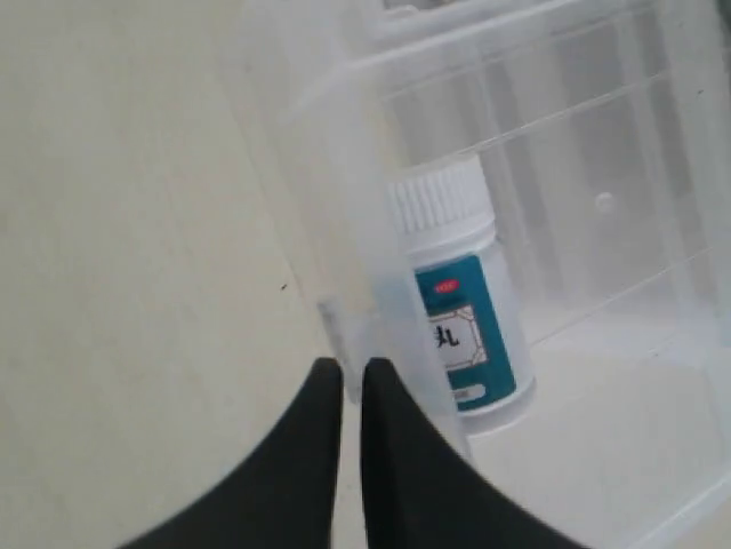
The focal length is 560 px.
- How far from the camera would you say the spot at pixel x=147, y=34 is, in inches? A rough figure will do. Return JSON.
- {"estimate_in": 10}
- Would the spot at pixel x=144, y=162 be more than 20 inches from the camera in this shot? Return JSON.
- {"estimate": false}
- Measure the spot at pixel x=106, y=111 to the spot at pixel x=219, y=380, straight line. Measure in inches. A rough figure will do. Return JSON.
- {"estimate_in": 5}
